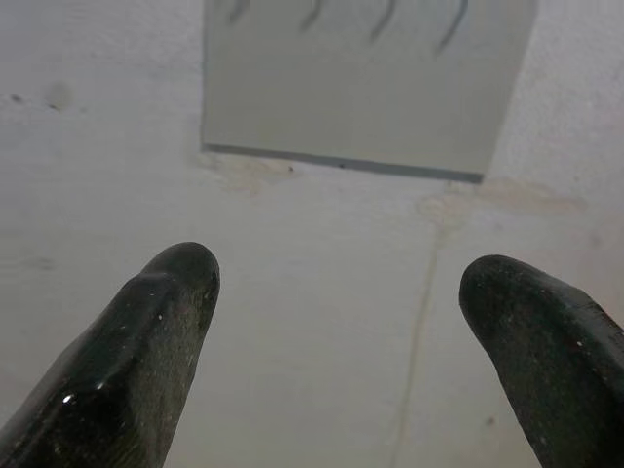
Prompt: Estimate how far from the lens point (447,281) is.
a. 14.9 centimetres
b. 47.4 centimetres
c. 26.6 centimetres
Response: b

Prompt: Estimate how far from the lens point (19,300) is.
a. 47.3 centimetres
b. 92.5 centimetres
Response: a

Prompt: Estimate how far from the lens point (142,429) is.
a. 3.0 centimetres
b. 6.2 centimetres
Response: b

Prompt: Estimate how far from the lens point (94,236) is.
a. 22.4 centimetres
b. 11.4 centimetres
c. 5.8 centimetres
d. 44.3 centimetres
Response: d

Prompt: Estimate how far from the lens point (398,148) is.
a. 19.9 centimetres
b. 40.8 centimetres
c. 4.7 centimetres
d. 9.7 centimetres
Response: b

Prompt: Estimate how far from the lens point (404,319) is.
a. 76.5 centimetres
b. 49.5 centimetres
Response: b

